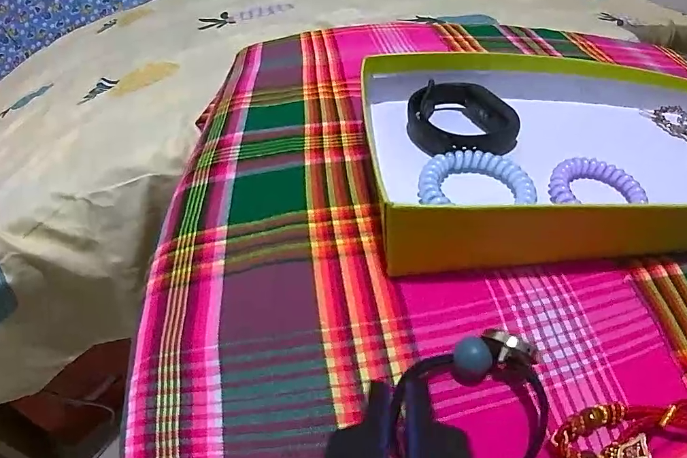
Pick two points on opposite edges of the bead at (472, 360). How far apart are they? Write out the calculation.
True size ≈ 1.4 cm
Endpoints: (472, 336), (472, 381)
Size in pixels = 381 - 336 = 45 px
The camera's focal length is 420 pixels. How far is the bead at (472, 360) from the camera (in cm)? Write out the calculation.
Depth = focal length × true size / size in pixels = 420 × 1.4 / 45 = 13.1 cm
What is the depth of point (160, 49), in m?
0.59
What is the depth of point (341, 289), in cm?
15.3
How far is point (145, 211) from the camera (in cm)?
36.1
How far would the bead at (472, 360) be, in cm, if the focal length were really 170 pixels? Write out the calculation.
Depth = focal length × true size / size in pixels = 170 × 1.4 / 45 = 5.3 cm
